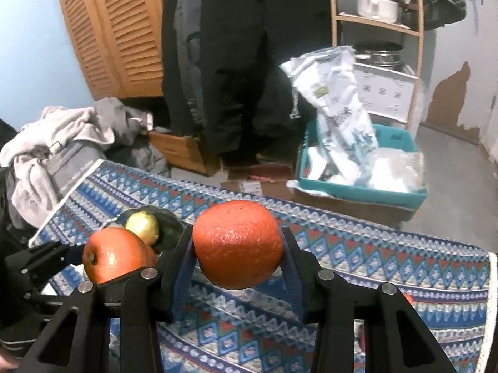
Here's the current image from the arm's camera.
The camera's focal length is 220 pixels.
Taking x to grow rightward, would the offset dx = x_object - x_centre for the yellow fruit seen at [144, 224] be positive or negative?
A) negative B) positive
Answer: A
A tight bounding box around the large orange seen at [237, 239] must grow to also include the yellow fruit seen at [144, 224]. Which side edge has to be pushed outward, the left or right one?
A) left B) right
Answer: A
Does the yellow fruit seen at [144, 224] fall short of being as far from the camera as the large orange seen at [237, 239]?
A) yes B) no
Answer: B
